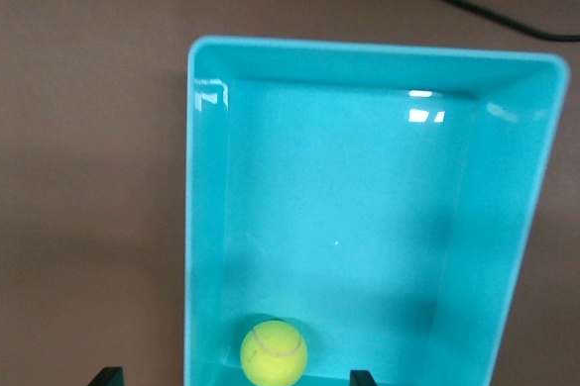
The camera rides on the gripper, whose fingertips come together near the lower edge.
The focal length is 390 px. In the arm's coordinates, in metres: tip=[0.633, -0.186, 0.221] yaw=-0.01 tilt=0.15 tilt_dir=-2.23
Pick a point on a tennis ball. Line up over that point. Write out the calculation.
Tennis ball: pixel (273, 348)
Spot straight below the gripper: (272, 246)
Offset right in the picture ≈ 0.003 m
Offset up in the picture ≈ -0.086 m
Picture right, in the arm's axes = (cos(yaw), sin(yaw)) = (cos(-0.01), sin(-0.01)) = (1.000, -0.010)
Picture up, in the arm's axes = (-sin(yaw), cos(yaw)) = (0.010, 1.000)
Move = offset right × picture right + offset up × picture up = 0.003 × (1.000, -0.010) + (-0.086) × (0.010, 1.000) = (0.002, -0.086) m
Target = tip + move = (0.633, -0.186) + (0.002, -0.086) = (0.635, -0.272) m
Distance to move = √(0.002² + (-0.086)²) = 0.086 m
Lined up before moving (within 0.02 m)? 0.086 ≥ 0.02, so no
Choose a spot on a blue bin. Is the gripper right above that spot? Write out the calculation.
Blue bin: pixel (365, 177)
Spot straight below the gripper: (272, 246)
Offset right in the picture ≈ 0.087 m
Offset up in the picture ≈ 0.067 m
Picture right, in the arm's axes = (cos(yaw), sin(yaw)) = (cos(-0.01), sin(-0.01)) = (1.000, -0.010)
Picture up, in the arm's axes = (-sin(yaw), cos(yaw)) = (0.010, 1.000)
Move = offset right × picture right + offset up × picture up = 0.087 × (1.000, -0.010) + 0.067 × (0.010, 1.000) = (0.088, 0.066) m
Target = tip + move = (0.633, -0.186) + (0.088, 0.066) = (0.721, -0.120) m
Distance to move = √(0.088² + 0.066²) = 0.110 m
Lined up (within 0.02 m)? 0.110 ≥ 0.02, so no
